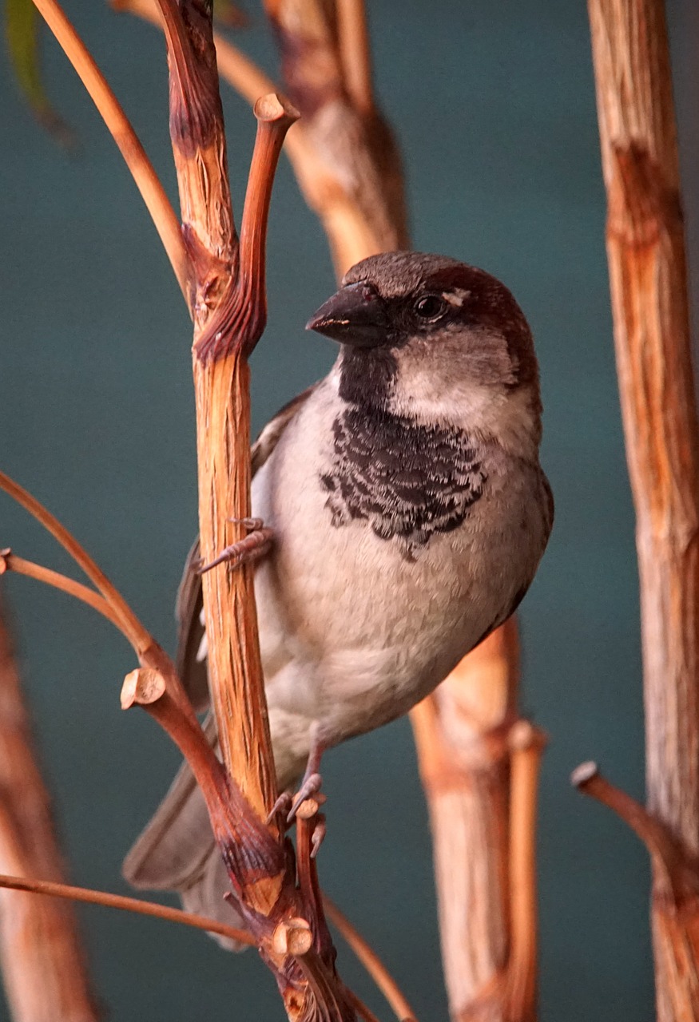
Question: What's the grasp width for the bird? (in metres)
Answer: About 0.055 metres

